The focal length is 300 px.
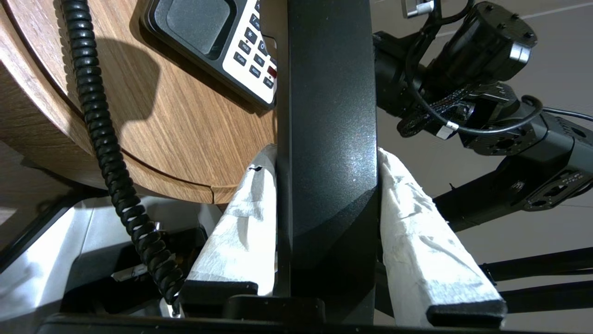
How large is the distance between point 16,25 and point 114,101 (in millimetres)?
73

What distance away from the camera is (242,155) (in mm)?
372

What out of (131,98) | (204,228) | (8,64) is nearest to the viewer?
(8,64)

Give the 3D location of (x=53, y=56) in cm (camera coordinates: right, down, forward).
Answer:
(-17.1, -8.0, 20.5)

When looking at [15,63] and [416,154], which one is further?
[416,154]

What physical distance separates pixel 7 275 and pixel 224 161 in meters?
0.44

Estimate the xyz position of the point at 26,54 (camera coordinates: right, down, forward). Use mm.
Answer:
(-176, -75, 190)

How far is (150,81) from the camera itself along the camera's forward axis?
0.27 m

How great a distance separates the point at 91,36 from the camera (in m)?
0.21

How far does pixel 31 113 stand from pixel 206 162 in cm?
15.2

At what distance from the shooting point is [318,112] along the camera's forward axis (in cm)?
9.5

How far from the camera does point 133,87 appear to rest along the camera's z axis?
0.26 metres

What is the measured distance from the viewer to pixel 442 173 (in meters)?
0.95

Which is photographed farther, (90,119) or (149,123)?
(149,123)

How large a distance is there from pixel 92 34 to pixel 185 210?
59.6cm

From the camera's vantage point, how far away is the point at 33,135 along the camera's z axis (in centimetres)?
24.0

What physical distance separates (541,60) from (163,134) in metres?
0.96

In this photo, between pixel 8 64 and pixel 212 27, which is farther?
pixel 212 27

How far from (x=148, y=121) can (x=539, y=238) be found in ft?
2.99

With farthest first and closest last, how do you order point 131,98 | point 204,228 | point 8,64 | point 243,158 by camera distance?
point 204,228 > point 243,158 > point 131,98 > point 8,64

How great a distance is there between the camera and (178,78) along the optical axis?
0.29m

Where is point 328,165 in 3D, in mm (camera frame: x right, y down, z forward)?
(9, -2, 93)

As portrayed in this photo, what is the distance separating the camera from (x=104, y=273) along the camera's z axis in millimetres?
591
